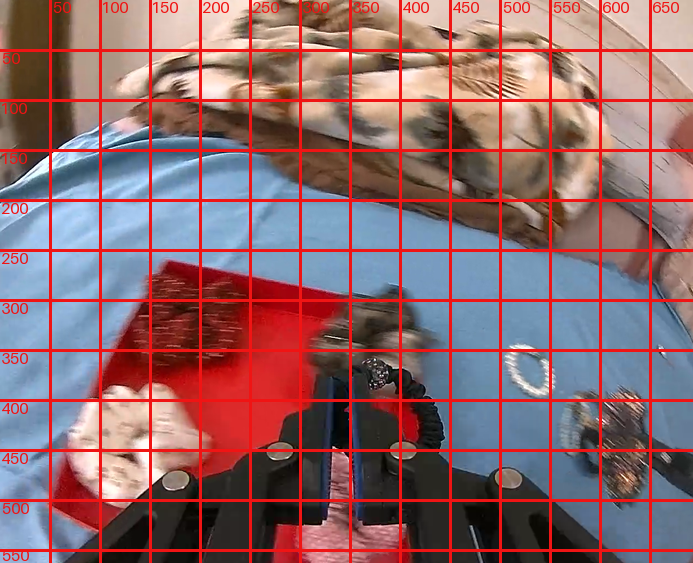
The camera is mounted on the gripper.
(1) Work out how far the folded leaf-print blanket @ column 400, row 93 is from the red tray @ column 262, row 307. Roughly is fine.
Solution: About 15 inches.
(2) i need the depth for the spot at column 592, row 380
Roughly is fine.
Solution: 13 inches.
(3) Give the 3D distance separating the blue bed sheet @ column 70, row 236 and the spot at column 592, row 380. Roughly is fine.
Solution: Looks like 27 inches.
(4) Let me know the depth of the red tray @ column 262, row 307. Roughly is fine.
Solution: Estimated at 12 inches.
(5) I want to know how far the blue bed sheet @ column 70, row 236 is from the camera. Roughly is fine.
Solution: Its depth is about 12 inches.
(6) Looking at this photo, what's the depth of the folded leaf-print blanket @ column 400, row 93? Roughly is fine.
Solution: That's 18 inches.
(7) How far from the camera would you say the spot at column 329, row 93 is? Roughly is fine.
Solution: Around 18 inches.
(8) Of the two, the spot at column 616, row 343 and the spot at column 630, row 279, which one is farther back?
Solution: Probably the spot at column 630, row 279.
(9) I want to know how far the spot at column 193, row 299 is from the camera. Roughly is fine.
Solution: It's about 10 inches away.
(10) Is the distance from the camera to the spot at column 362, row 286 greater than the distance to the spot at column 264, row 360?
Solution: Yes.
